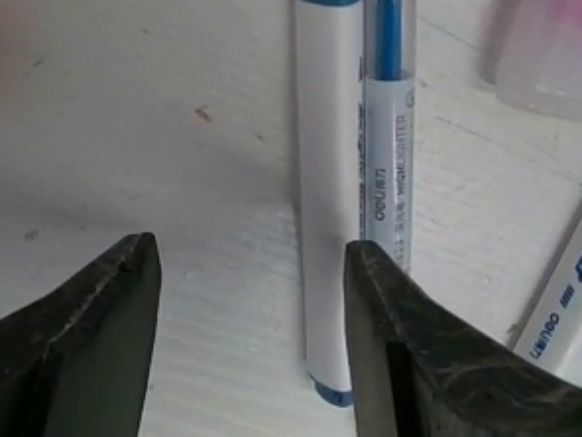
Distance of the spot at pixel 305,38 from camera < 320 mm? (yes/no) Yes.
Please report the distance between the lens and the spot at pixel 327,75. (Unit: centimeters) 14.7
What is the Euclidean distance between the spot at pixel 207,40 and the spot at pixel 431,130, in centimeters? 5.1
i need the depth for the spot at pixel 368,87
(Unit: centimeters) 14.9
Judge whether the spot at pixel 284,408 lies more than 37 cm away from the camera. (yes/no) No.
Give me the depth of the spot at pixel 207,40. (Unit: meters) 0.144
